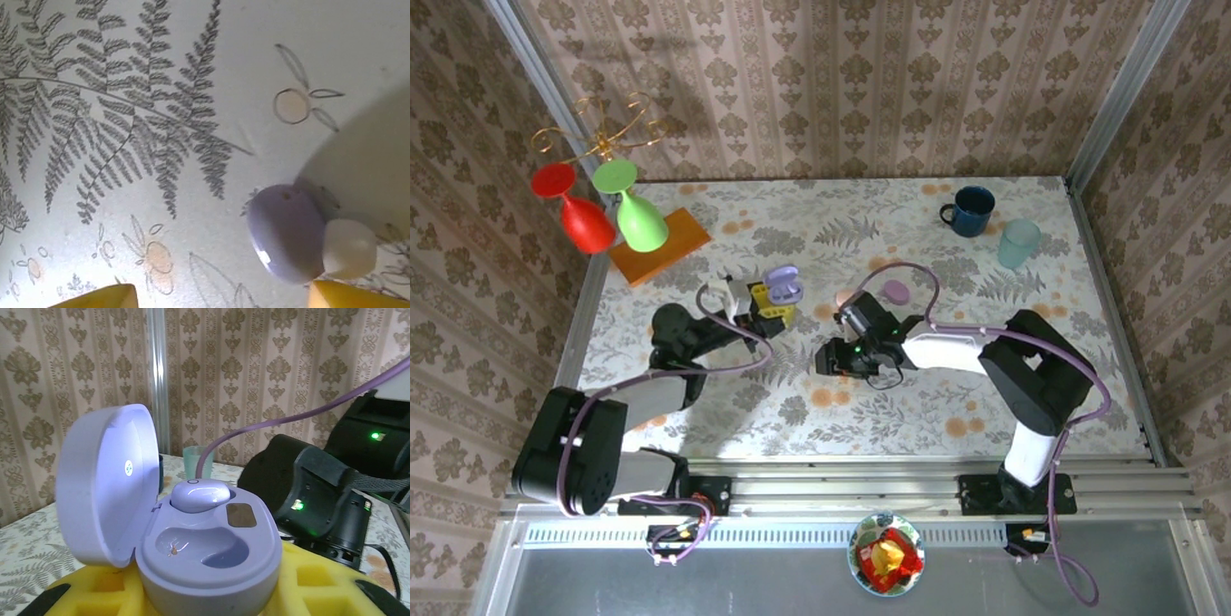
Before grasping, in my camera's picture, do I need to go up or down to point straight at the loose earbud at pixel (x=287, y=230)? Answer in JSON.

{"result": "up"}

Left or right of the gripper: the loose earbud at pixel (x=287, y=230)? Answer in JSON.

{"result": "right"}

